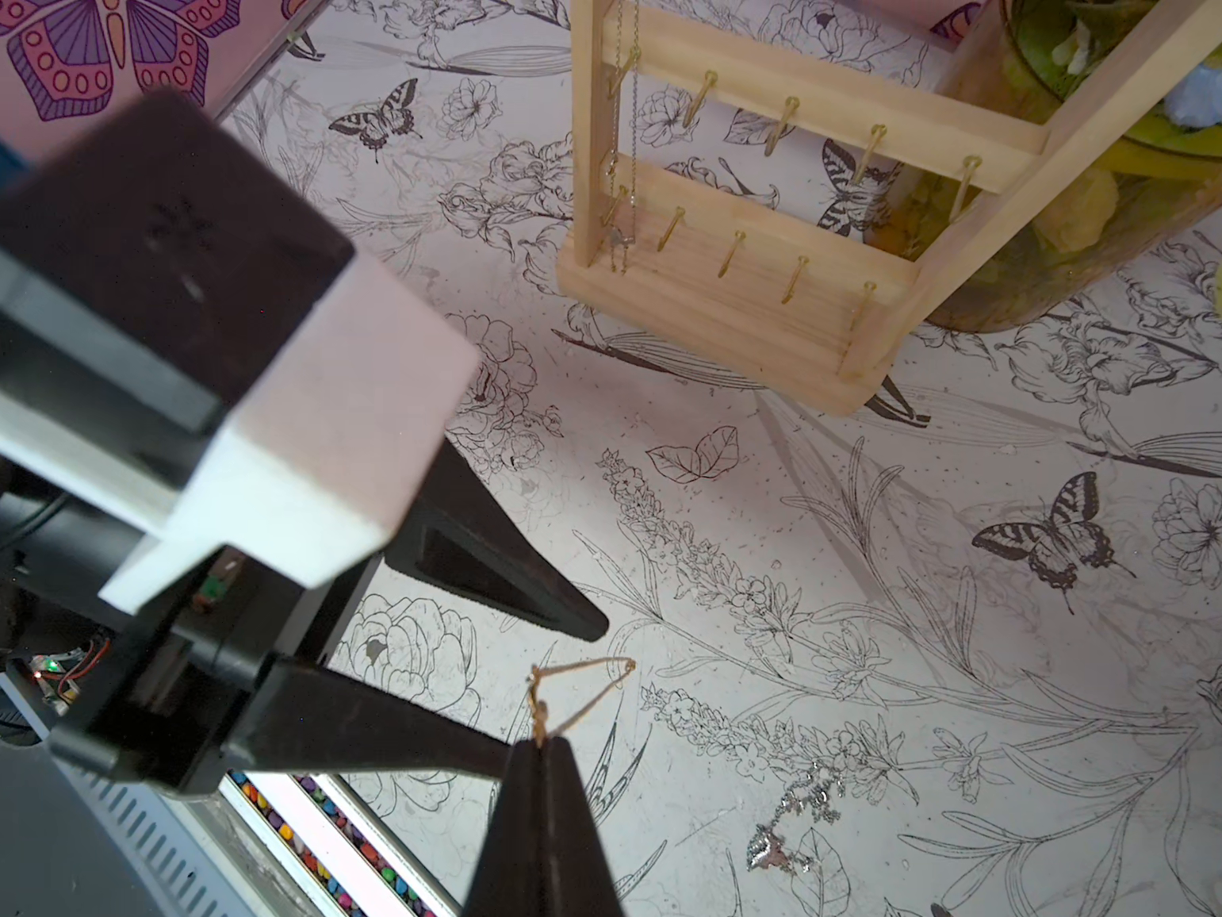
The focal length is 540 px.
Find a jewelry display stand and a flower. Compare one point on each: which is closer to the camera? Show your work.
Jewelry display stand: at (687, 282), depth ≈ 40.9 cm
Flower: at (469, 107), depth ≈ 48.7 cm
Depths: 40.9 < 48.7
Closer: jewelry display stand
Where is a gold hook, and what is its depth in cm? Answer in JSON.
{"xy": [792, 104], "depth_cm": 24.8}
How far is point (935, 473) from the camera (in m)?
0.37
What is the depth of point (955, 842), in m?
0.32
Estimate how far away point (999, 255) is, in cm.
32.4
